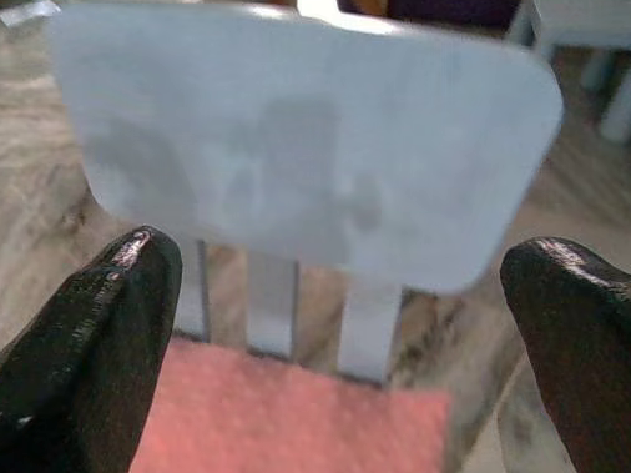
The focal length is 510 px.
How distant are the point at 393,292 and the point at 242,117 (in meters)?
0.186

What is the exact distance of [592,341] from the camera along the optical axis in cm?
7.7

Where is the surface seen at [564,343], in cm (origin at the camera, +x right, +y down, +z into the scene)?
(4.1, 1.8, 8.5)

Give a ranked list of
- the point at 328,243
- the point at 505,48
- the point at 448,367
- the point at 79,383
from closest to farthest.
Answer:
1. the point at 79,383
2. the point at 505,48
3. the point at 328,243
4. the point at 448,367

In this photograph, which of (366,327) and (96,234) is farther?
(96,234)

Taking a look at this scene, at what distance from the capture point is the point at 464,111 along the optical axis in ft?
1.005

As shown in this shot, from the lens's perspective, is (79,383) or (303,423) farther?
(303,423)

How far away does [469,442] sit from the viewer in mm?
830

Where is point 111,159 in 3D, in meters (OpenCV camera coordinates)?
(-0.167, -0.063, 0.405)

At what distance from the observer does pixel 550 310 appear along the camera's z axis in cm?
9.0

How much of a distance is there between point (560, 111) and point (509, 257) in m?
0.227

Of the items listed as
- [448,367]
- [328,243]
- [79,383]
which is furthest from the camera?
[448,367]

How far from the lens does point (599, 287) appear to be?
3.07 inches

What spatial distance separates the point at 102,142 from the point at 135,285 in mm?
359

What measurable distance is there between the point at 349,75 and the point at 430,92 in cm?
5.1

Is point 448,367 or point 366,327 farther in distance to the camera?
point 448,367

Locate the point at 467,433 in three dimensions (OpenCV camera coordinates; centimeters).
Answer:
(24.5, 32.1, 83.8)

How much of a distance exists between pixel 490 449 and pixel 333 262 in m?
0.587

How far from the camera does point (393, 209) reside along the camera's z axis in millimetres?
360

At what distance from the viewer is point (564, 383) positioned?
0.281 ft

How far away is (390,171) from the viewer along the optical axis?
13.50 inches

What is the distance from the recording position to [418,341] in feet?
3.083

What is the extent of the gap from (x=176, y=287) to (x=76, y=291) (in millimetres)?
28
